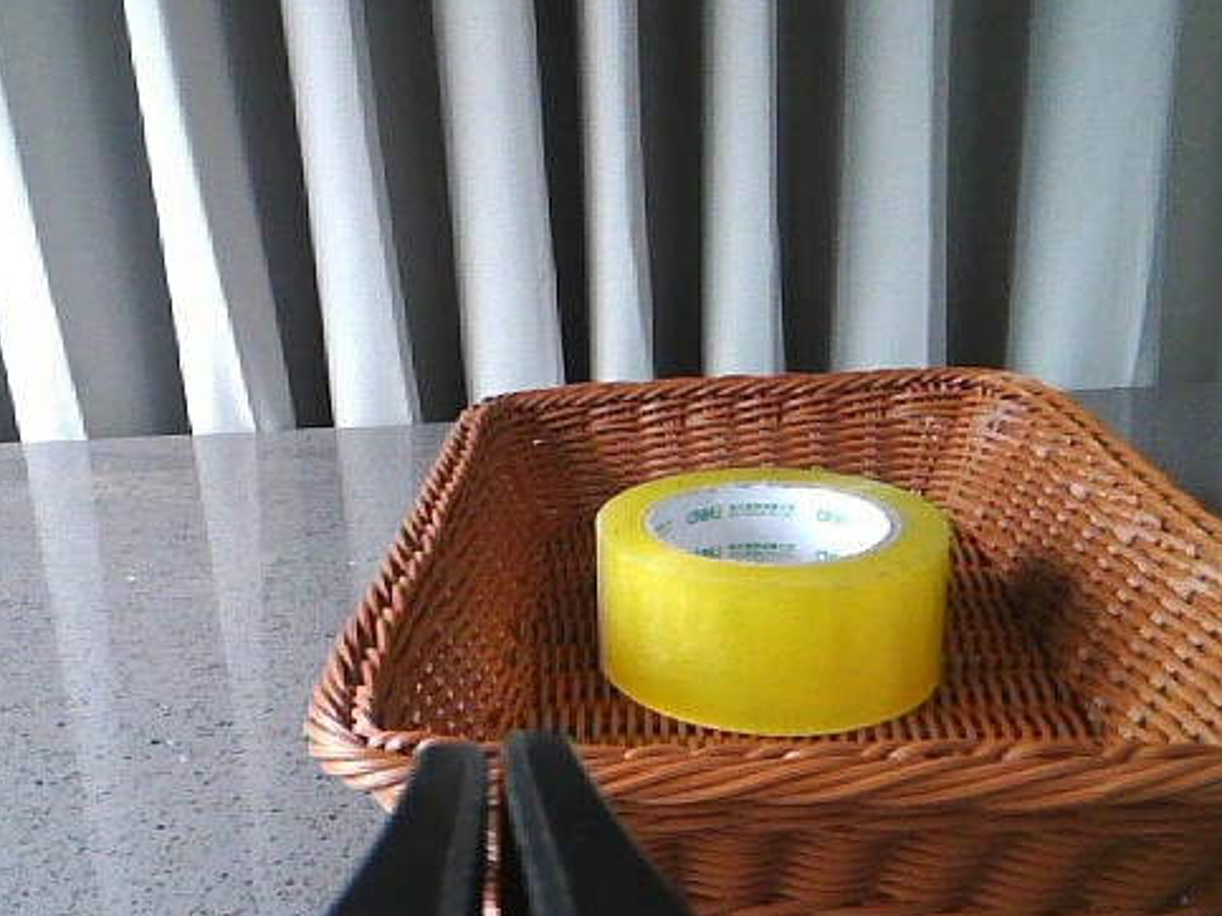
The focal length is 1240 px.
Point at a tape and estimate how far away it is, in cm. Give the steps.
Pixel: (772, 598)
Endpoints: (600, 602), (944, 602)
Size in the image = 944 - 600 = 344 px
Real size ≈ 10.4 cm
Distance = focal length * real size / size in the image = 1240 * 10.4 / 344 = 37.5 cm
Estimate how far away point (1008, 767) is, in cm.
25.1
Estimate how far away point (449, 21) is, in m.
0.72
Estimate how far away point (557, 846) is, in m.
0.09
